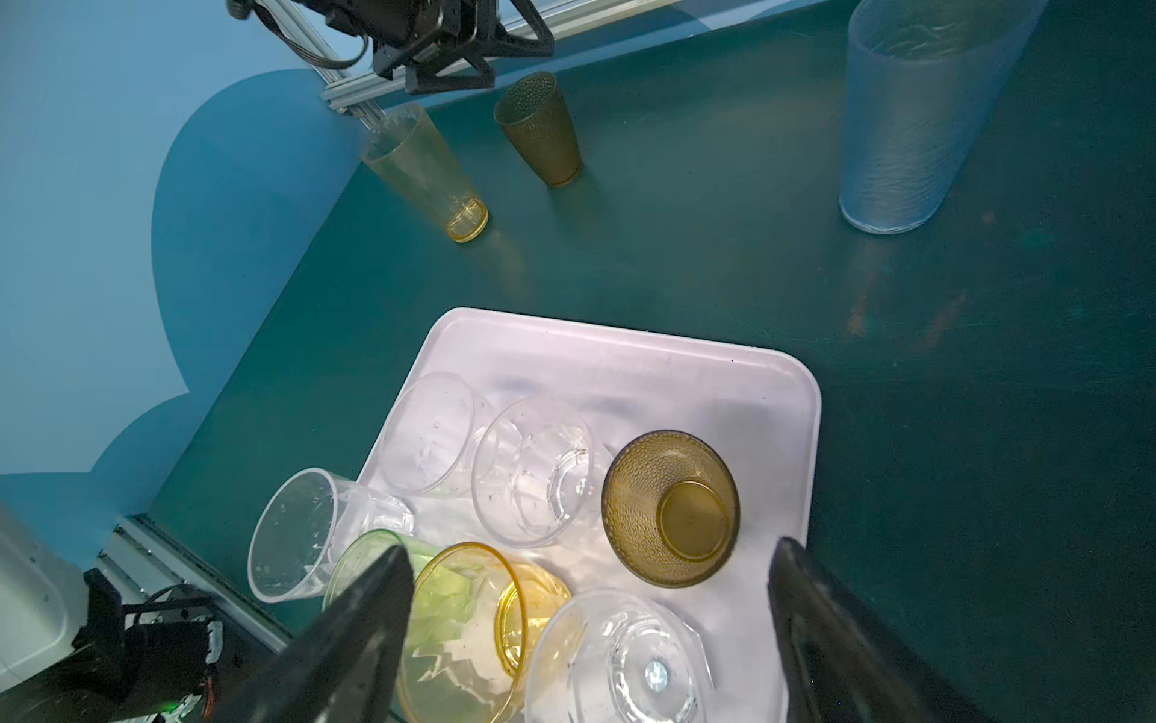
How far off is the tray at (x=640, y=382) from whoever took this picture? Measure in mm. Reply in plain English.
From the lens, the tray at (x=640, y=382) is about 340 mm away.
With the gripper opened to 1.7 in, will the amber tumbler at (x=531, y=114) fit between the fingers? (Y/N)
N.
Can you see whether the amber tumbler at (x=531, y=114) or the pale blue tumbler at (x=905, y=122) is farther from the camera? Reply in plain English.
Looking at the amber tumbler at (x=531, y=114) and the pale blue tumbler at (x=905, y=122), the one further back is the amber tumbler.
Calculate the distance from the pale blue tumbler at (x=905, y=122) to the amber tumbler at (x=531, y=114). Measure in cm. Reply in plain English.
The distance separating the pale blue tumbler at (x=905, y=122) and the amber tumbler at (x=531, y=114) is roughly 32.8 cm.
